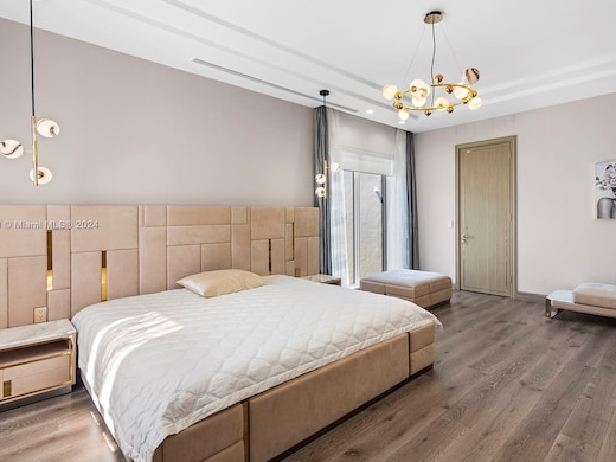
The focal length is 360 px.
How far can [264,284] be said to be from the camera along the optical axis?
12.3 feet

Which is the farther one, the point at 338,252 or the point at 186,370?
the point at 338,252

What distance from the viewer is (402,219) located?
644 cm

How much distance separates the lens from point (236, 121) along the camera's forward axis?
170 inches

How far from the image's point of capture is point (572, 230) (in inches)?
189

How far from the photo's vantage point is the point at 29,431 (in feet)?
7.64

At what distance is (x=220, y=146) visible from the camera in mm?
4176

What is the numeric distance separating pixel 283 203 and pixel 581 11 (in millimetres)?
3571

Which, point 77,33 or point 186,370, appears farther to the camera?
point 77,33

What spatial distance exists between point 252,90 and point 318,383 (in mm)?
3603

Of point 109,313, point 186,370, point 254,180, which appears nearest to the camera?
point 186,370

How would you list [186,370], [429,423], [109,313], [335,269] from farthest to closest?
[335,269] → [109,313] → [429,423] → [186,370]

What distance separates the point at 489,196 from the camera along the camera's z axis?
18.5ft

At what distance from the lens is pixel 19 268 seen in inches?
112

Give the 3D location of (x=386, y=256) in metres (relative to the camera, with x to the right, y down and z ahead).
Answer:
(1.44, 0.46, 6.37)

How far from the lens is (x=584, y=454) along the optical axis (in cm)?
191

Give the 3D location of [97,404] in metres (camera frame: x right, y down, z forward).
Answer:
(-1.34, 1.11, 2.37)

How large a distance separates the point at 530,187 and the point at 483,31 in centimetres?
298

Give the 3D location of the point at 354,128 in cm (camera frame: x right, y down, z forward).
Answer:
(76, -165, 567)

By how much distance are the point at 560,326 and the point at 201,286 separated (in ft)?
13.3

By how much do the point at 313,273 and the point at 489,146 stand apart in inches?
140

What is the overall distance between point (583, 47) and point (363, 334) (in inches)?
142

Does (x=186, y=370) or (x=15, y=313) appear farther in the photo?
(x=15, y=313)
